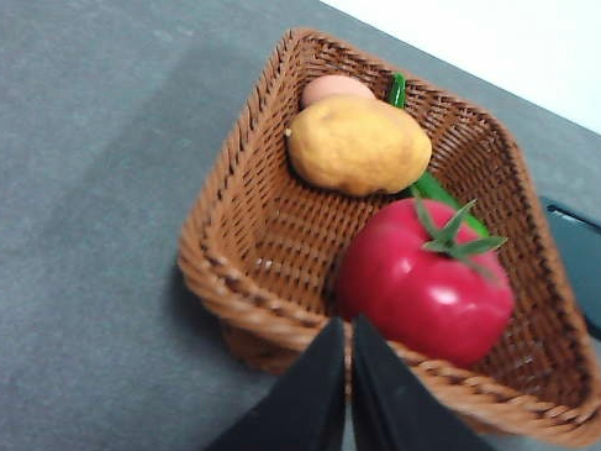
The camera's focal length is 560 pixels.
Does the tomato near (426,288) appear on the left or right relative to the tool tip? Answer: Right
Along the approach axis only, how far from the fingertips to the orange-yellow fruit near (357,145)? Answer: 21.7 cm
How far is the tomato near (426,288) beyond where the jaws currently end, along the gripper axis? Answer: 10.1 cm
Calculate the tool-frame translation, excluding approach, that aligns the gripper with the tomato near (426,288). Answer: Right 3.1 cm, down 4.6 cm
